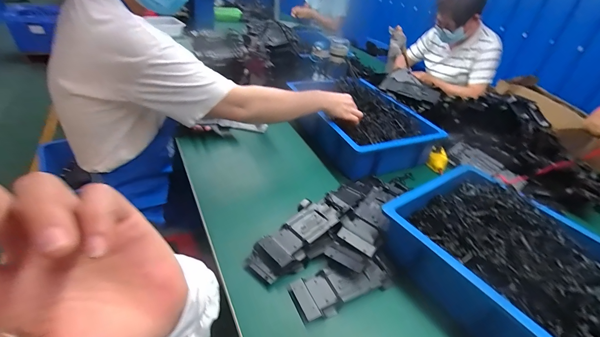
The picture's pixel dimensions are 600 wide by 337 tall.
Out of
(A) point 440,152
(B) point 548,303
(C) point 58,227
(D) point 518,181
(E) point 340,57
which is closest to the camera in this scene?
(C) point 58,227

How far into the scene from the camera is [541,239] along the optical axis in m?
0.529

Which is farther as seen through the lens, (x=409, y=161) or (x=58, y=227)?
(x=409, y=161)

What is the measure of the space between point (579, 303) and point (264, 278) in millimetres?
478

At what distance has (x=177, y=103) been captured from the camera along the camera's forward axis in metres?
0.656

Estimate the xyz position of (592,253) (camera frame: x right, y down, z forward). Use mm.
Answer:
(546, 159, 553)

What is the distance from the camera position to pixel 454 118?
1.033 meters

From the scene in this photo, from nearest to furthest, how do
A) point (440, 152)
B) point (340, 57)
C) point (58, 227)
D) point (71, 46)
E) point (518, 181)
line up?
1. point (58, 227)
2. point (71, 46)
3. point (518, 181)
4. point (440, 152)
5. point (340, 57)

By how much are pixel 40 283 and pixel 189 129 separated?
0.754m

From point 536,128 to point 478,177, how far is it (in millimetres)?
324

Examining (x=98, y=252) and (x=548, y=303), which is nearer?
(x=98, y=252)

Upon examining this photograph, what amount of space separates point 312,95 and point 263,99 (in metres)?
0.131

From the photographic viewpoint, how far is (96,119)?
69.9cm

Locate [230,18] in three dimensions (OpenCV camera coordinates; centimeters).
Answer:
(-56.6, -122.0, 241.2)

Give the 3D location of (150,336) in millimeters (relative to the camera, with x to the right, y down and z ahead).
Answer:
(-91, 101, 179)

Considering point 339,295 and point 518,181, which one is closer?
point 339,295

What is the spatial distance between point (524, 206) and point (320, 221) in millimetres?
392

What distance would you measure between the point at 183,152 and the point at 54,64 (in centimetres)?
34.1

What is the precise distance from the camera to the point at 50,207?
12.7 centimetres

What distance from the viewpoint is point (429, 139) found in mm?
808

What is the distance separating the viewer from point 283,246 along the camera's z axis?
553 mm

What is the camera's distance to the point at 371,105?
3.131 ft

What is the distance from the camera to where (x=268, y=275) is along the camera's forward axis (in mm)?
526
